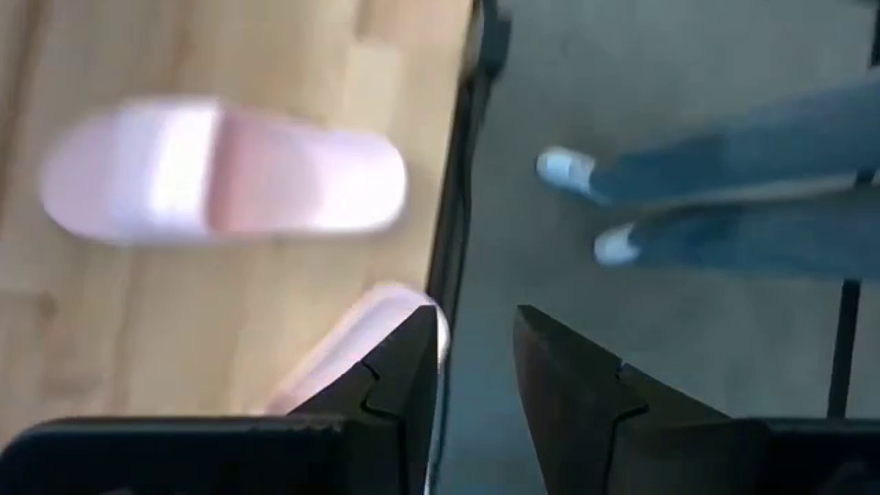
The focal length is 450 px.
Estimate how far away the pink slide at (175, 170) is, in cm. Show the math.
Real size ≈ 27.6 cm
Edge pixels: (45, 174), (404, 163)
Apparent size = √((404 − 45)² + (174 − 163)²) = 359 px
Depth = focal length × real size / apparent size = 450 × 27.6 / 359 = 34.6 cm
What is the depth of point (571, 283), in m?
1.30
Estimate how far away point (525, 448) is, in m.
1.26
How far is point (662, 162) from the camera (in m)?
1.05
